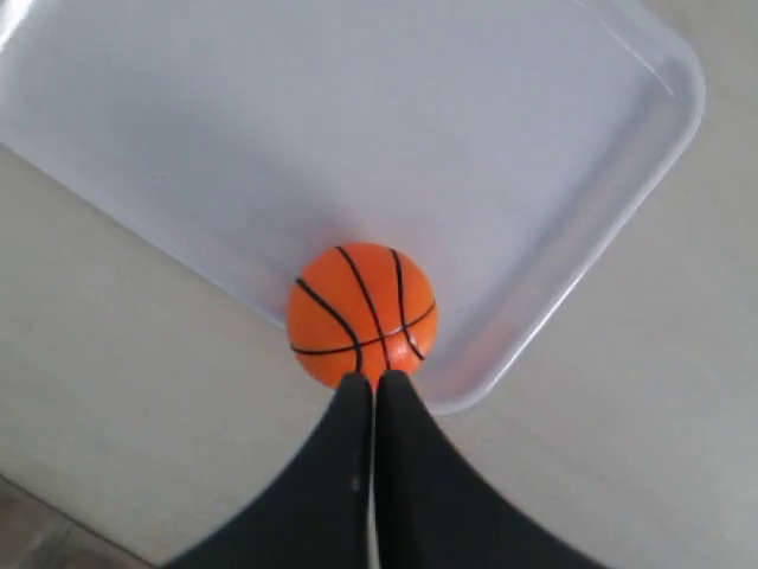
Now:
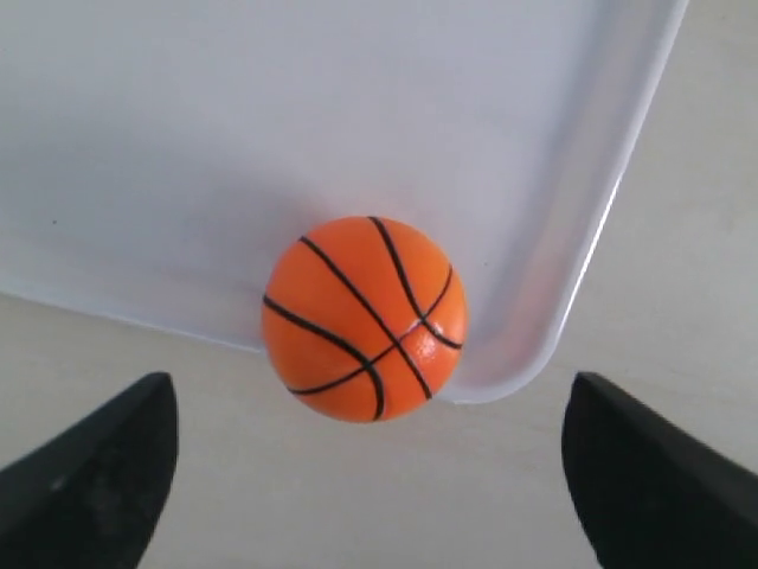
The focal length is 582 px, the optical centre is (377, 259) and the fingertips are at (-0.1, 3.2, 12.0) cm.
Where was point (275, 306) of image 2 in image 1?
[305, 286]
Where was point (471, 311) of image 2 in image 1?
[438, 339]
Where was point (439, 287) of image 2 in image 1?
[422, 312]
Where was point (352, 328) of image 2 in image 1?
[355, 318]
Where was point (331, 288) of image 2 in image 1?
[350, 287]
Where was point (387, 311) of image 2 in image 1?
[383, 314]
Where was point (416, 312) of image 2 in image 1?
[402, 322]
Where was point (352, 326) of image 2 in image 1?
[356, 317]
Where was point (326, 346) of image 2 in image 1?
[333, 324]
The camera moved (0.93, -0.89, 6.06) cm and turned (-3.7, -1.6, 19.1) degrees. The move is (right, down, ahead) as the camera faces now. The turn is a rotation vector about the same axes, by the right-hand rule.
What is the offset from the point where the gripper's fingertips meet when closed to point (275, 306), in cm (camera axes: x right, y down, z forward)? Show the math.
Match in image 1: (305, 286)
Lens distortion: small
Without the rotation = (305, 286) rotated by (3.7, 1.6, -19.1) degrees = (328, 268)
Disparity in x = 328 - 275 = 53 px
Pixels from centre = 328 - 377 = -49 px
Depth = (focal length · move right - pixels from centre · move ahead) / disparity = (582 · 0.93 - (-49) · 6.06) / 53 = (541.26 - (-296.94)) / 53 = 838.2 / 53 = 15.8 cm
Right of the camera = (x - centre x) · depth / focal length = (275 - 377) · 15.8 / 582 = -2.8 cm
Down from the camera = (y - centre y) · depth / focal length = (306 - 259) · 15.8 / 582 = 1.3 cm
From the fingertips = (right, down, depth) - fingertips = (-2.8, 1.3, 15.8) - (-0.1, 3.2, 12.0) = (-2.7, -1.9, 3.8) cm
Between the fingers? no
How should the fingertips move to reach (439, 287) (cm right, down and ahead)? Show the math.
Match in image 1: (422, 312)
Lens distortion: small
Without the rotation = (422, 312) rotated by (3.7, 1.6, -19.1) degrees = (447, 255)
Disparity in y = 255 - 287 = -32 px
Pixels from centre = 255 - 259 = -4 px
Depth = (focal length · move down - pixels from centre · move ahead) / disparity = (582 · (-0.89) - (-4) · 6.06) / (-32) = (-517.98 - (-24.24)) / (-32) = -493.74 / (-32) = 15.4 cm
Right of the camera = (x - centre x) · depth / focal length = (439 - 377) · 15.4 / 582 = 1.6 cm
Down from the camera = (y - centre y) · depth / focal length = (287 - 259) · 15.4 / 582 = 0.7 cm
From the fingertips = (right, down, depth) - fingertips = (1.6, 0.7, 15.4) - (-0.1, 3.2, 12.0) = (1.7, -2.5, 3.4) cm
Between the fingers? no
